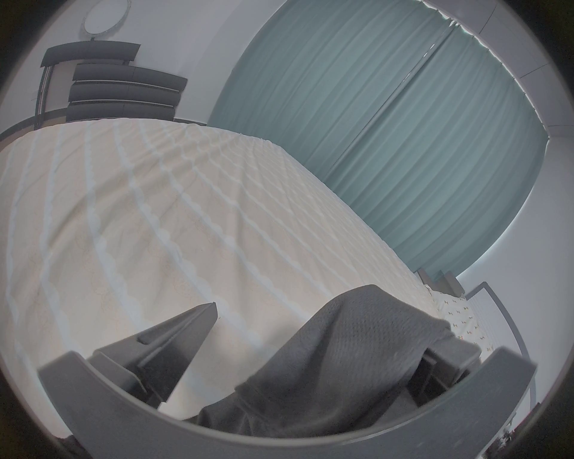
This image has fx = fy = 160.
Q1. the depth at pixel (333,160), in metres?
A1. 1.26 m.

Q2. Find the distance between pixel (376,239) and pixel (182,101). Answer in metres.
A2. 2.33 m.

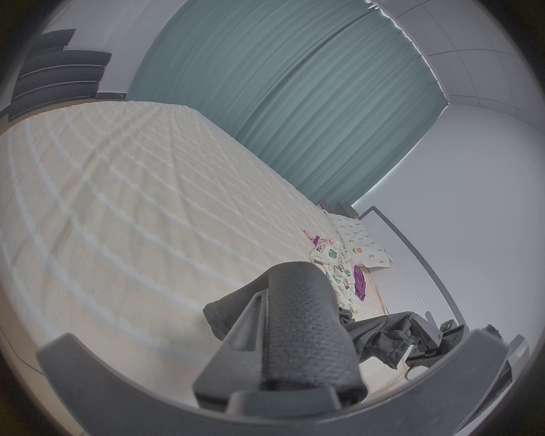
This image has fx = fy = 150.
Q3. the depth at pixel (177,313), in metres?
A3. 0.18 m.

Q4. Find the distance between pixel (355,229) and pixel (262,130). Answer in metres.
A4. 1.36 m.

